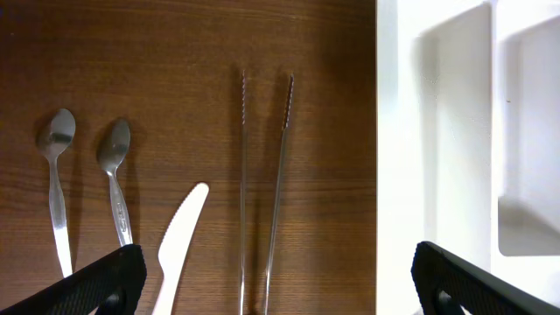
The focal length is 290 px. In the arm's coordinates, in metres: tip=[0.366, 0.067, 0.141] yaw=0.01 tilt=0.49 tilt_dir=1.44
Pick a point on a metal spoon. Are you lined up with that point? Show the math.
Metal spoon: pixel (115, 143)
Going straight down, the gripper lands at: (266, 202)
Offset right in the picture ≈ -0.126 m
Offset up in the picture ≈ 0.049 m
Picture right, in the arm's axes = (cos(yaw), sin(yaw)) = (cos(0.01), sin(0.01)) = (1.000, 0.010)
Picture up, in the arm's axes = (-sin(yaw), cos(yaw)) = (-0.010, 1.000)
Move = offset right · picture right + offset up · picture up = -0.126 · (1.000, 0.010) + 0.049 · (-0.010, 1.000) = (-0.126, 0.048) m
Goal = tip + move = (0.366, 0.067) + (-0.126, 0.048) = (0.240, 0.115) m
Distance to move = √((-0.126)² + 0.048²) = 0.135 m
Lined up (within 0.02 m)? 0.135 ≥ 0.02, so no
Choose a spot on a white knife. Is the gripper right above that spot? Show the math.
White knife: pixel (176, 241)
Going straight down, the gripper lands at: (266, 202)
Offset right in the picture ≈ -0.075 m
Offset up in the picture ≈ -0.032 m
Picture right, in the arm's axes = (cos(yaw), sin(yaw)) = (cos(0.01), sin(0.01)) = (1.000, 0.010)
Picture up, in the arm's axes = (-sin(yaw), cos(yaw)) = (-0.010, 1.000)
Move = offset right · picture right + offset up · picture up = -0.075 · (1.000, 0.010) + (-0.032) · (-0.010, 1.000) = (-0.075, -0.033) m
Goal = tip + move = (0.366, 0.067) + (-0.075, -0.033) = (0.291, 0.034) m
Distance to move = √((-0.075)² + (-0.033)²) = 0.082 m
Lined up (within 0.02 m)? 0.082 ≥ 0.02, so no
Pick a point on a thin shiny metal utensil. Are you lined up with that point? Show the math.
Thin shiny metal utensil: pixel (55, 136)
Going straight down, the gripper lands at: (266, 202)
Offset right in the picture ≈ -0.172 m
Offset up in the picture ≈ 0.054 m
Picture right, in the arm's axes = (cos(yaw), sin(yaw)) = (cos(0.01), sin(0.01)) = (1.000, 0.010)
Picture up, in the arm's axes = (-sin(yaw), cos(yaw)) = (-0.010, 1.000)
Move = offset right · picture right + offset up · picture up = -0.172 · (1.000, 0.010) + 0.054 · (-0.010, 1.000) = (-0.173, 0.052) m
Goal = tip + move = (0.366, 0.067) + (-0.173, 0.052) = (0.193, 0.119) m
Distance to move = √((-0.173)² + 0.052²) = 0.181 m
Lined up (within 0.02 m)? 0.181 ≥ 0.02, so no
